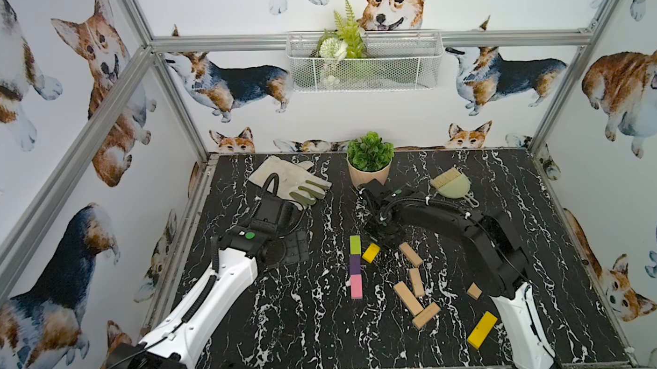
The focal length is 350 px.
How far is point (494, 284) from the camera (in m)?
0.571
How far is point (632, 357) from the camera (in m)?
0.855
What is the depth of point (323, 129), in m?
1.209
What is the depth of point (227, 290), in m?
0.504
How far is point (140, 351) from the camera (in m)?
0.412
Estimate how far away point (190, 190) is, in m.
1.199
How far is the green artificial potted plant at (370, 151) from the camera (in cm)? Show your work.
Opposite edges: (346, 151), (394, 151)
True size ~ 14.3 cm
Size in the image = 394 - 346 = 48 px
Depth = focal length * true size / size in the image = 350 * 14.3 / 48 = 104.3 cm
